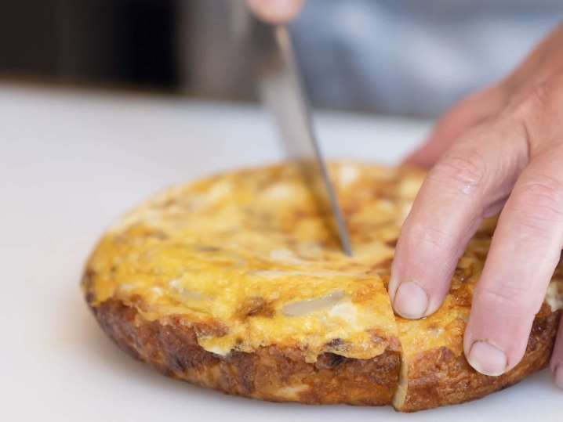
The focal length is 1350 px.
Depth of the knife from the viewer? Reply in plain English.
The distance between the lens and the knife is 541 millimeters.
